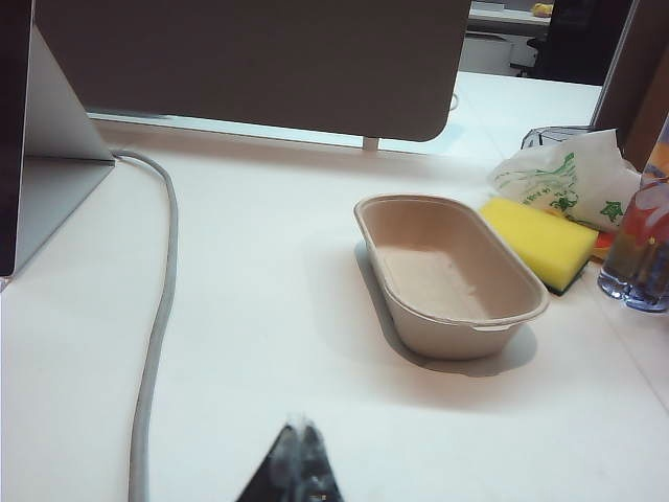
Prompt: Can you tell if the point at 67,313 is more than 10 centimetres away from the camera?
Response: yes

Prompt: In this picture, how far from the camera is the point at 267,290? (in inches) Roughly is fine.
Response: 15

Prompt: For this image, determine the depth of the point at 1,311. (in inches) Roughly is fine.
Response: 13

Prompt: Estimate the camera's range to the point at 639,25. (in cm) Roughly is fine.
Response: 57

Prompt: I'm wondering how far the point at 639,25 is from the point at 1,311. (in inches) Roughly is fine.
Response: 28

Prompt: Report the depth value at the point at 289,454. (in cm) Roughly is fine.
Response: 9

